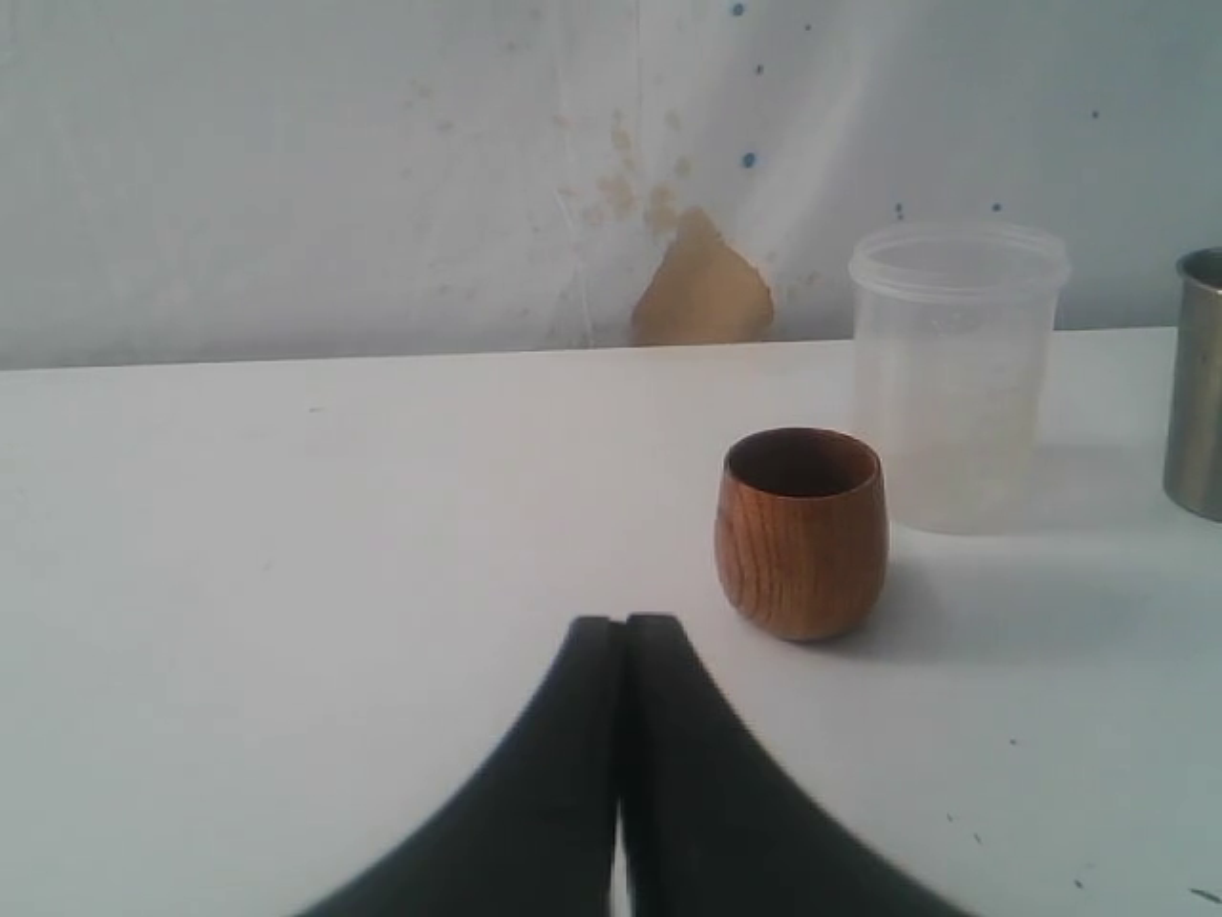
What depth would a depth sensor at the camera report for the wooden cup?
38.2 cm

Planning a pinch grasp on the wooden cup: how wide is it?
7.4 cm

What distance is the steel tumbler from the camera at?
46.7 cm

